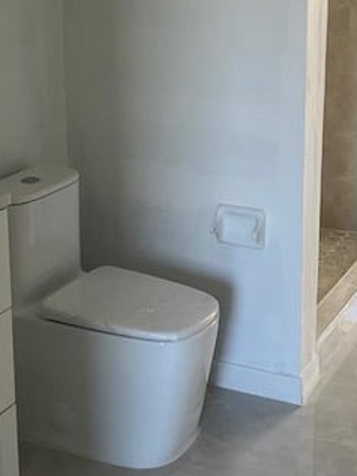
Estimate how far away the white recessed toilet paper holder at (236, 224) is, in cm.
293.4
